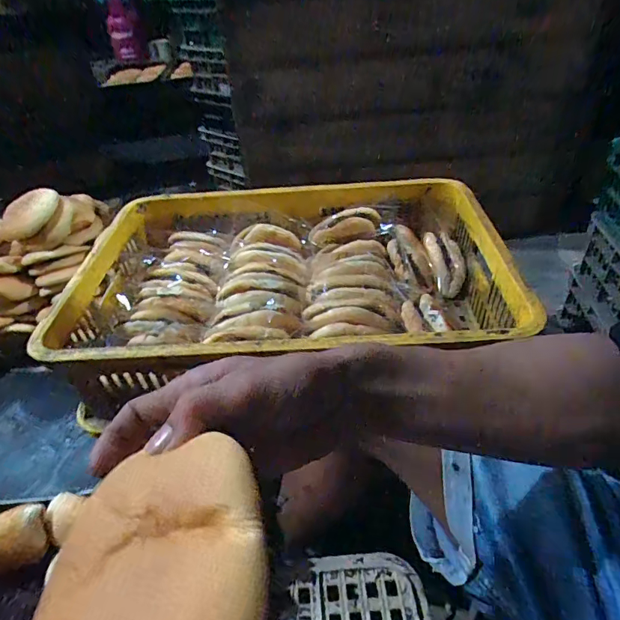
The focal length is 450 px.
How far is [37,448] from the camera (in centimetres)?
84.8

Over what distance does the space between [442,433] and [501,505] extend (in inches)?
5.27

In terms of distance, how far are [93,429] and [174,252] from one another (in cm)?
32.9

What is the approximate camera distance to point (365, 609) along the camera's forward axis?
18.19 inches

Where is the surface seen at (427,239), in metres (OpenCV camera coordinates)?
(0.202, -0.120, 0.766)

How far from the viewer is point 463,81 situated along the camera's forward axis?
497mm

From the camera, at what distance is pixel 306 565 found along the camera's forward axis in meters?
0.496

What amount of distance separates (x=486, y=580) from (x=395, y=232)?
0.565 meters

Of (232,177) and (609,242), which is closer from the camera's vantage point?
(609,242)

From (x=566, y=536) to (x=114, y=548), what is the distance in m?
0.336

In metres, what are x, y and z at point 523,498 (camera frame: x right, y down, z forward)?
(0.172, 0.151, 0.358)

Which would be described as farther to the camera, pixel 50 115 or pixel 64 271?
pixel 50 115

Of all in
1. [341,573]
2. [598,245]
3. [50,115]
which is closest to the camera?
[341,573]

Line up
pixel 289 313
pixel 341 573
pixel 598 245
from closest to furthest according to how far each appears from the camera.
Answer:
pixel 341 573 → pixel 289 313 → pixel 598 245

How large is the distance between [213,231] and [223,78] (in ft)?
2.674

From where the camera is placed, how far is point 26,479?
807mm

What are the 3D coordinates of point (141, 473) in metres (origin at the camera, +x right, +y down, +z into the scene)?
(-0.073, 0.071, 0.193)

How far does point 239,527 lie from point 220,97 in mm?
1604

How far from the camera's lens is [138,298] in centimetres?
70.0

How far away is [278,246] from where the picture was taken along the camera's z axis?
2.542 feet

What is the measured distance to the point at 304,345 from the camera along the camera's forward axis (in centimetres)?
49.9

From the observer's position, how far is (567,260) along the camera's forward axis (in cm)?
121.7

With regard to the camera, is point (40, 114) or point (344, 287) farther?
point (40, 114)
